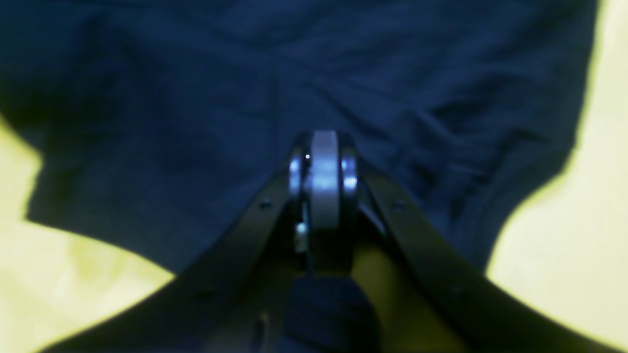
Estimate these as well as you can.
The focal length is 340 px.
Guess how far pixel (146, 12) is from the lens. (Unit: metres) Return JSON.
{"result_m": 0.200}
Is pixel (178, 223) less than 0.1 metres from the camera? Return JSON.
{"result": false}
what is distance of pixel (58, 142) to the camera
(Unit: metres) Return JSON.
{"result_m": 0.187}
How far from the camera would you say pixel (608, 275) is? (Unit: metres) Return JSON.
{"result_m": 0.243}
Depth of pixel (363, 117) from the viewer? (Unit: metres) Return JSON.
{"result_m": 0.217}
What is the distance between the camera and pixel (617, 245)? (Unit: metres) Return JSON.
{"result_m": 0.247}
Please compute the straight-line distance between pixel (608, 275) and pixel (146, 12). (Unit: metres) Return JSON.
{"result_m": 0.362}
